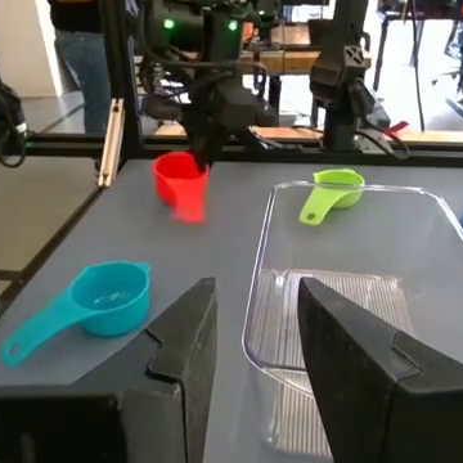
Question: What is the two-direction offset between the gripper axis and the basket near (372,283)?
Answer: right by 0.136m, then down by 0.146m

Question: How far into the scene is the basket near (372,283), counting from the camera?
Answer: 0.434m

